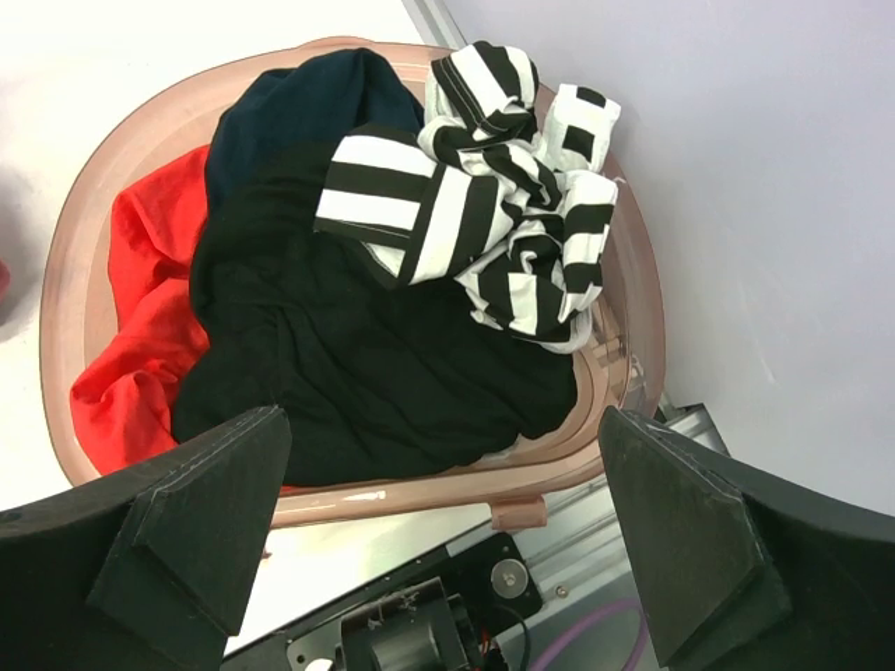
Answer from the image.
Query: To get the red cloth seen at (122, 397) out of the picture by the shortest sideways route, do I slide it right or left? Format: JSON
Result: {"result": "left"}
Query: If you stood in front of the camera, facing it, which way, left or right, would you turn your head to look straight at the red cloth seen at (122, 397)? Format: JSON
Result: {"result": "right"}
